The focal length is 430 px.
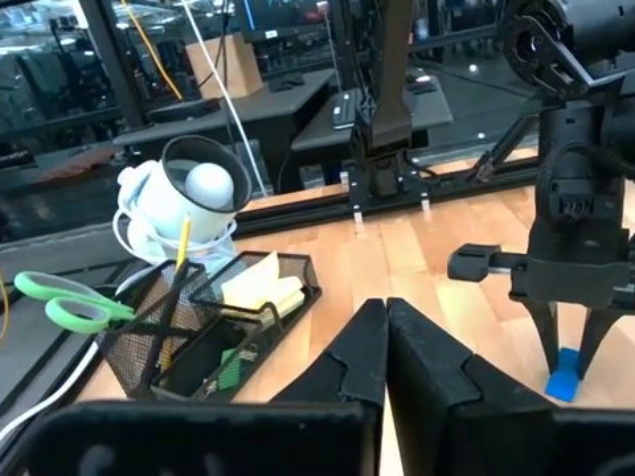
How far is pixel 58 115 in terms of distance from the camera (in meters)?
3.165

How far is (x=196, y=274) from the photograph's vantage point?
429mm

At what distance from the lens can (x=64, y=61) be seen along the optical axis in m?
3.061

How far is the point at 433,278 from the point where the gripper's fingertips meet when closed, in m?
0.399

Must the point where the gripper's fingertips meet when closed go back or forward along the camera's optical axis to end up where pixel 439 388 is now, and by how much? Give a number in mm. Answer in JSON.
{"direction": "back", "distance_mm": 47}

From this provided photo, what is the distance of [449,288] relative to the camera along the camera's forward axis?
0.464 meters

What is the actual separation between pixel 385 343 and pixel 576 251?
0.238 metres

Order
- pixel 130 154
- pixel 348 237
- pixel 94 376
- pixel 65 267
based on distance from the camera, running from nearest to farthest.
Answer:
pixel 94 376 → pixel 348 237 → pixel 130 154 → pixel 65 267

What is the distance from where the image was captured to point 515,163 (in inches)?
27.08

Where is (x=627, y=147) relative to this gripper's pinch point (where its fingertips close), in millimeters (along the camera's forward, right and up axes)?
(131, 166, 74)

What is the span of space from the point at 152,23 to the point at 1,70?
1.325m

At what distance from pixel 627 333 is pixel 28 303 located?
9.715 feet

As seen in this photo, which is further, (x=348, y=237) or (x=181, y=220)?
(x=348, y=237)

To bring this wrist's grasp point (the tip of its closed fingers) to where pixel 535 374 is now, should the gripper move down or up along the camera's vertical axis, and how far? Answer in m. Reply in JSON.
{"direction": "down", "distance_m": 0.091}

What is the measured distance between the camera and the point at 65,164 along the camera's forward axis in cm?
201.9

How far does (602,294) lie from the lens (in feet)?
0.802

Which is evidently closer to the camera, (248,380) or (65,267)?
(248,380)

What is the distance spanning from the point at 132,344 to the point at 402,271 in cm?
30.3

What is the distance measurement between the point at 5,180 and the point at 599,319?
2436 mm

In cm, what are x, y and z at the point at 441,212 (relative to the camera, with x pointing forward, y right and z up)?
(63.8, 18.8, 3.9)

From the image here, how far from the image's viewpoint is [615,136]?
0.805ft

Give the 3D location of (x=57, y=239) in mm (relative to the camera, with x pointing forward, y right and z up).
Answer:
(3428, -2003, -17)

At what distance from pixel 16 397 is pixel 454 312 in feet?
6.653

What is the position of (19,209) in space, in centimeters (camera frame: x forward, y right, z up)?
(336.7, -224.8, 21.4)

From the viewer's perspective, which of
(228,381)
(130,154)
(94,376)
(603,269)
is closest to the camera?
(603,269)

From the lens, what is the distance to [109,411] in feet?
0.115
